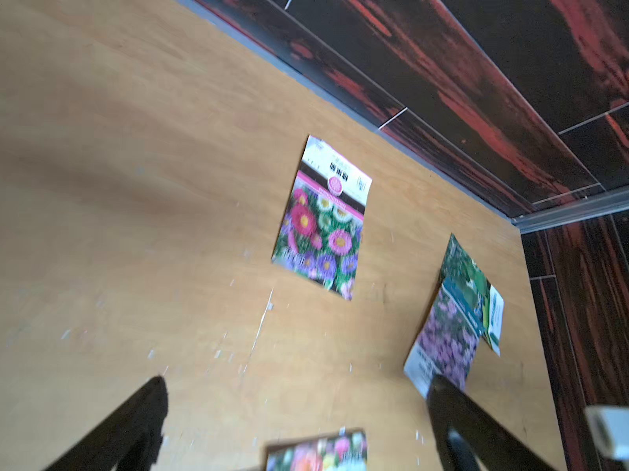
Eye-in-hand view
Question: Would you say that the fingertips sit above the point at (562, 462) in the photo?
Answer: yes

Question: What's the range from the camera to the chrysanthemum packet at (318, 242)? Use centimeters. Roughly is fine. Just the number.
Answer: 31

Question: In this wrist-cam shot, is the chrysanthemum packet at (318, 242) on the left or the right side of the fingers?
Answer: right

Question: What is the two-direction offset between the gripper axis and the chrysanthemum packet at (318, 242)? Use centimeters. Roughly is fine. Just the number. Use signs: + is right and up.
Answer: (3, -6)

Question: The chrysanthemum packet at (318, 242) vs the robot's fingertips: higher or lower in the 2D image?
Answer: higher

